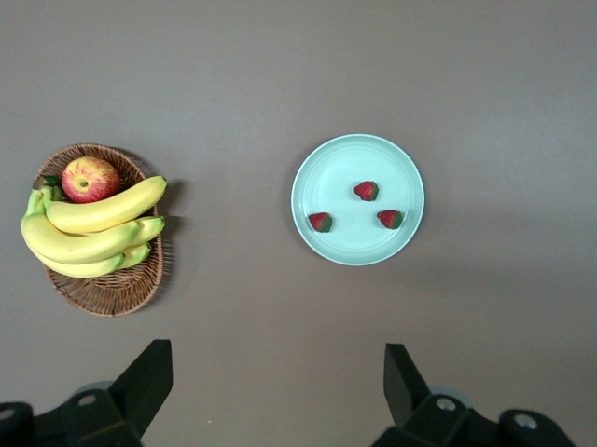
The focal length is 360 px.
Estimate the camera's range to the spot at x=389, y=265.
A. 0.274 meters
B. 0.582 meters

B.

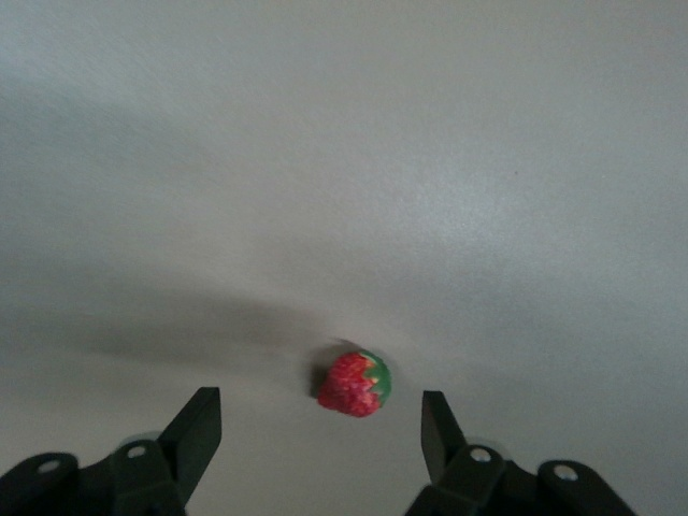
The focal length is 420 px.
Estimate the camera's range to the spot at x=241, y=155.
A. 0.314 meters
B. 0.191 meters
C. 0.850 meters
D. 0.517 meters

B.

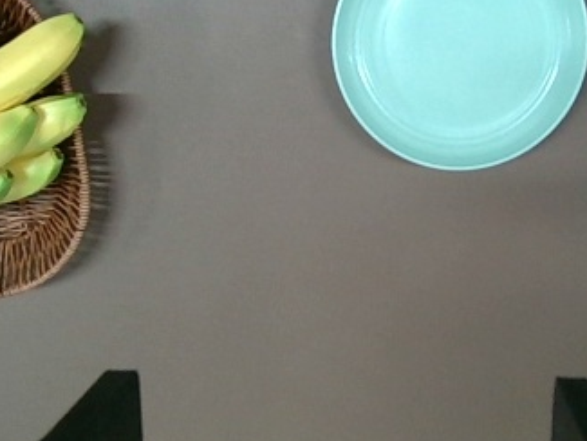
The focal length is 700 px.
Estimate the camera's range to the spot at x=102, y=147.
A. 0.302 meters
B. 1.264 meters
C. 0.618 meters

C.

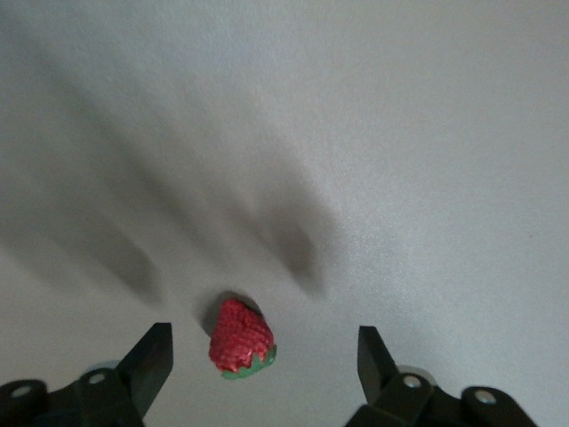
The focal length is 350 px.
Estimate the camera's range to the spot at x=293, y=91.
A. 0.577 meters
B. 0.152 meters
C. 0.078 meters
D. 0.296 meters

B.

